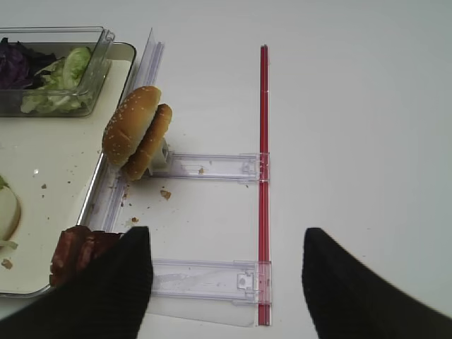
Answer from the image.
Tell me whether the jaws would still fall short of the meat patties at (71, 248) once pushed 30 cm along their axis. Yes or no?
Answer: no
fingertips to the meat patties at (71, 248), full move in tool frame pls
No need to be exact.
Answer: Using the gripper's own axes, the move from the fingertips to the meat patties at (71, 248) is 13 cm to the left, 11 cm down and 15 cm forward.
